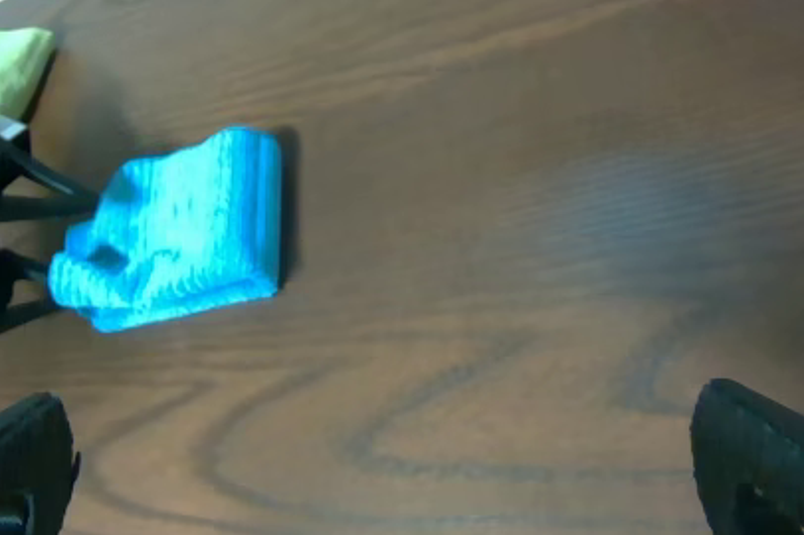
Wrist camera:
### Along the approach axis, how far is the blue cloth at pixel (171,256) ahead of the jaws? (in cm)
Looks like 26.8cm.

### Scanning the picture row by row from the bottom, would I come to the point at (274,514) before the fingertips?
Yes.

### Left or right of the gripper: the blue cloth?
Going by the photo, left.

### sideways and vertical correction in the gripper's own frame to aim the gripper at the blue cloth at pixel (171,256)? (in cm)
Shift 12.0cm left and 12.0cm down.

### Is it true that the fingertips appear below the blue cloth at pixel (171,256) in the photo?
Yes.

